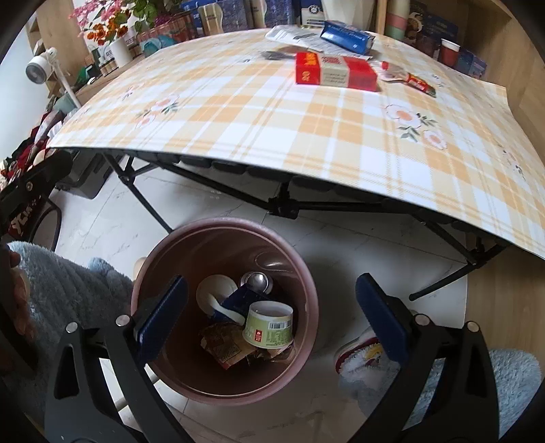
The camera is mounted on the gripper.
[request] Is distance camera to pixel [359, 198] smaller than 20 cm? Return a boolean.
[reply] True
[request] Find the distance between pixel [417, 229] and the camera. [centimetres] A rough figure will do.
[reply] About 61 cm.
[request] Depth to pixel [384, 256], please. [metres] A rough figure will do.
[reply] About 0.59 m.
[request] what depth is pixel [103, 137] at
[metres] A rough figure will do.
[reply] About 0.19 m.
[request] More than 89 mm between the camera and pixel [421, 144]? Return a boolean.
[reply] True
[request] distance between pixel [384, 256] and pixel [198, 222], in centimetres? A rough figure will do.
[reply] About 55 cm.
